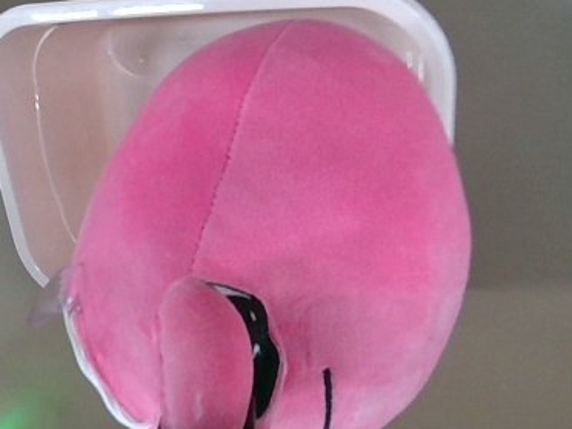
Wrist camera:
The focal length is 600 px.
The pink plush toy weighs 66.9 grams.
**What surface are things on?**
They are on a plain grey-brown surface.

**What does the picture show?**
A large pink plush toy with black stitching rests over a white plastic container on a grey-brown surface.

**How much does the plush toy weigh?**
The plush toy weighs 66.9 grams.

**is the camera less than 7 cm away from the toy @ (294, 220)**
No

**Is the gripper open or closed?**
Can't tell from this view

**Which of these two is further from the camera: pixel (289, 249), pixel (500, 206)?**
pixel (500, 206)

